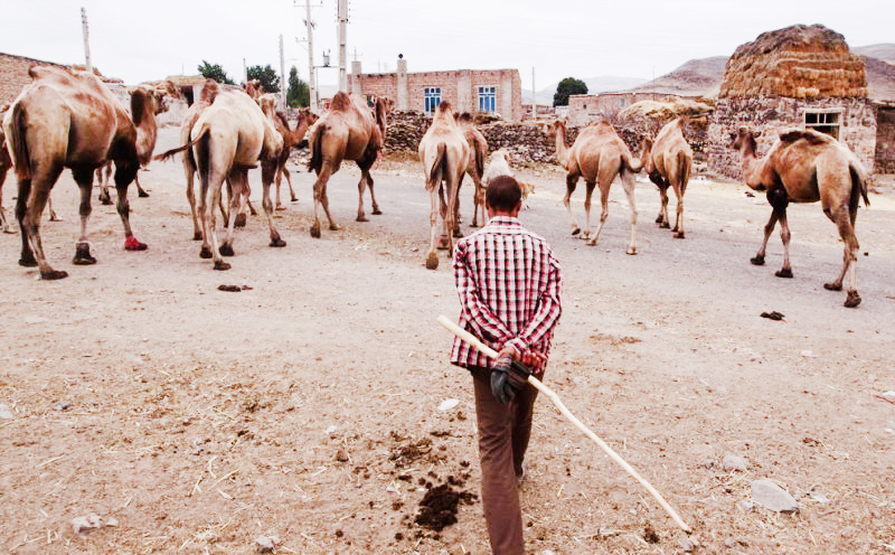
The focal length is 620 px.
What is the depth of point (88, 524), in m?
2.91
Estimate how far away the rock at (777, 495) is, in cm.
326.6
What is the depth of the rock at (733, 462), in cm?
357.4
